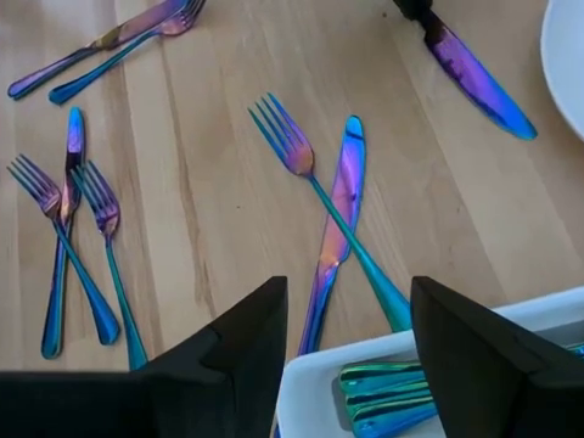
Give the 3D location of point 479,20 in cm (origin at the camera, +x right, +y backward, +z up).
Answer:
(13.2, -26.9, 14.0)

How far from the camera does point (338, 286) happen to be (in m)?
0.261

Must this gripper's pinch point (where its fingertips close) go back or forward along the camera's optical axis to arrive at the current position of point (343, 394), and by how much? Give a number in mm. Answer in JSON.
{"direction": "forward", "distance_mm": 129}

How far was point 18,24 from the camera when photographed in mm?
468

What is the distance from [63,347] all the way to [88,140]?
0.186 metres

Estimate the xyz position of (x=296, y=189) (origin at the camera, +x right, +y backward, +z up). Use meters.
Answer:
(0.004, -0.289, 0.022)

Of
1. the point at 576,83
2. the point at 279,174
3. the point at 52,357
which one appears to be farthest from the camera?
the point at 52,357

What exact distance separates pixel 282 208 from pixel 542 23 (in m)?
0.216

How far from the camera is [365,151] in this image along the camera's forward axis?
276 mm

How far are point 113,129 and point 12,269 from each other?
0.525ft

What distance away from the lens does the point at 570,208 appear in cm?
22.1

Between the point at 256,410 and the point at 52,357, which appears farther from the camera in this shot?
the point at 52,357

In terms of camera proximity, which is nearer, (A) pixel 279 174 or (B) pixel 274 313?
(B) pixel 274 313

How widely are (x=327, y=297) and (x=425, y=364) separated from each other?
0.170m

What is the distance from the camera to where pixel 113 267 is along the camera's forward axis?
33.3 cm

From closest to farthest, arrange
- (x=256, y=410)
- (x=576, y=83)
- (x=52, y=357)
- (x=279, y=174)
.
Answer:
(x=256, y=410) → (x=576, y=83) → (x=279, y=174) → (x=52, y=357)

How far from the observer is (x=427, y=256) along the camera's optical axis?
0.245 m

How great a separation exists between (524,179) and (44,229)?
15.69 inches

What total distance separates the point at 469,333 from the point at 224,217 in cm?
25.0

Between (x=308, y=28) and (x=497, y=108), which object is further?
(x=308, y=28)

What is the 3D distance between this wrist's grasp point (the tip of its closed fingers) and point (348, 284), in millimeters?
154

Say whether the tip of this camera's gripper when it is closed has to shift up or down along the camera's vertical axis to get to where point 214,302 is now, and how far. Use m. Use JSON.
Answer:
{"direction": "down", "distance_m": 0.042}

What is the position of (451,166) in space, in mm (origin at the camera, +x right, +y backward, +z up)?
(105, -252, 35)

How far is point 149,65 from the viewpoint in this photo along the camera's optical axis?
14.81 inches

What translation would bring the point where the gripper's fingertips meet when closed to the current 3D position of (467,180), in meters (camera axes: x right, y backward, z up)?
(0.096, -0.138, 0.044)

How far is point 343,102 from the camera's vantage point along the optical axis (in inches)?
11.50

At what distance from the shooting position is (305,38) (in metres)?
0.319
